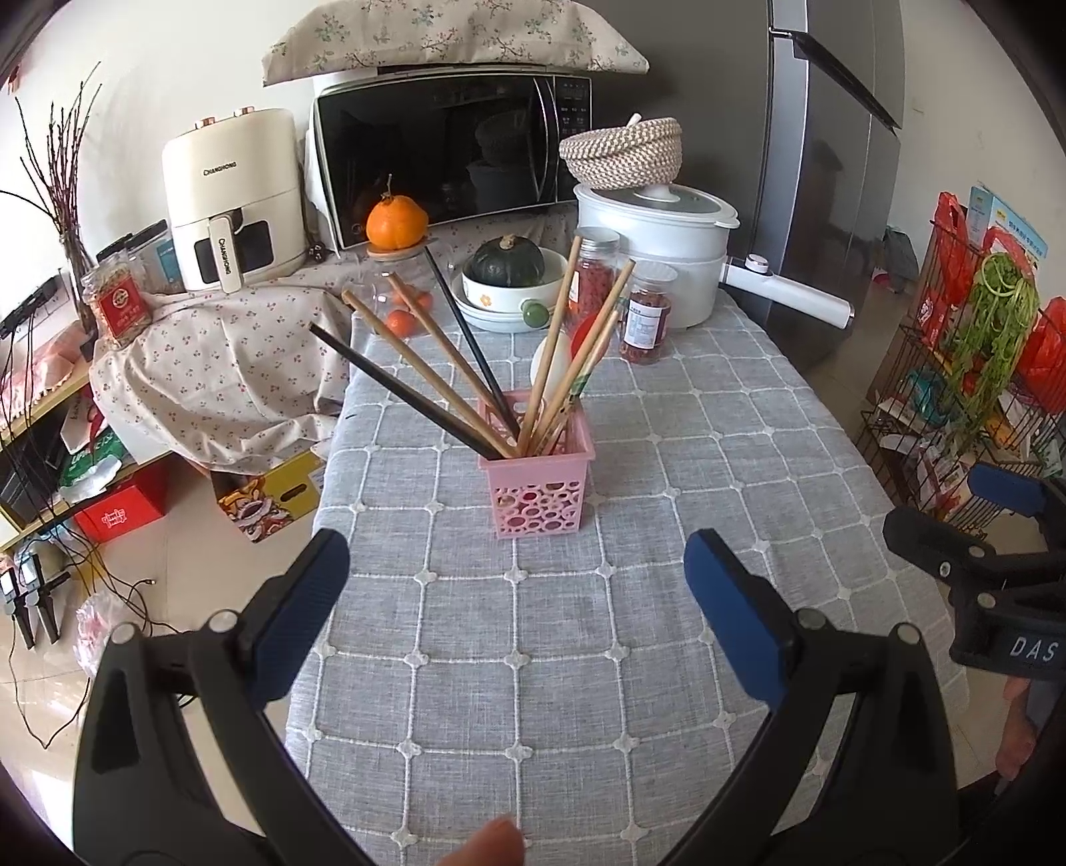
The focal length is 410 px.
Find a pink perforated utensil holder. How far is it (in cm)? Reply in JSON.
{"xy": [538, 494], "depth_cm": 28.9}
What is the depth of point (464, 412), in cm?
23.9
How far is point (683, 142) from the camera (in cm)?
59.3
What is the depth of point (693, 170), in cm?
60.9
